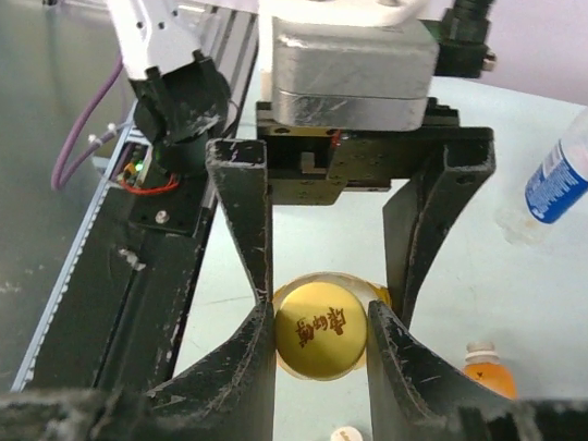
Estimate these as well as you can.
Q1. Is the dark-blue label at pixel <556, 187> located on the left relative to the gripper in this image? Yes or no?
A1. No.

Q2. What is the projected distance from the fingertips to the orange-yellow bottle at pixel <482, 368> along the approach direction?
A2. 0.116 metres.

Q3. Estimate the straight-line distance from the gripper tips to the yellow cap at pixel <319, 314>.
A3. 0.015 metres.

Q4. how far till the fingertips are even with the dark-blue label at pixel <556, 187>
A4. 0.285 metres.

